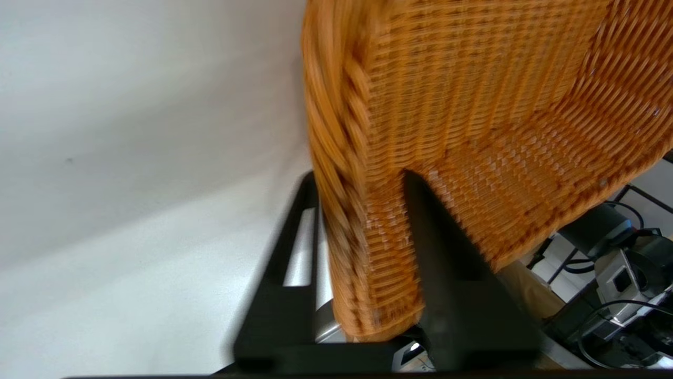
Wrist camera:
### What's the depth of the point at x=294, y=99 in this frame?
0.180m

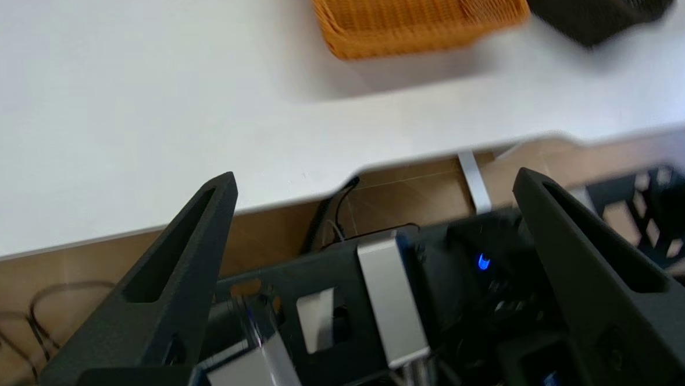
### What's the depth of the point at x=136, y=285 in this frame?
0.081m

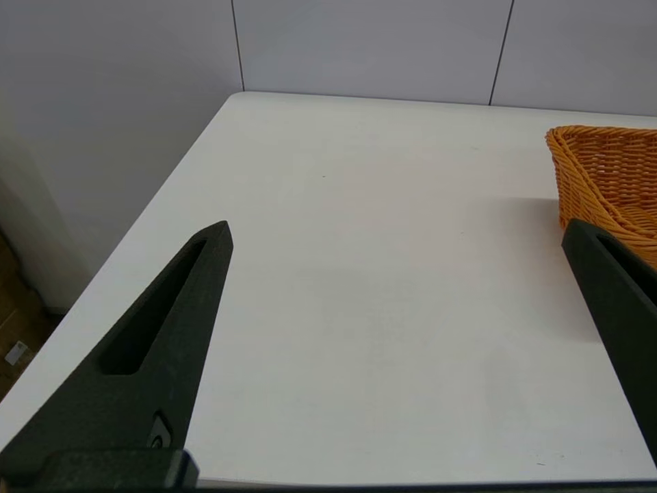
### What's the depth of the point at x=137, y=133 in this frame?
0.817m

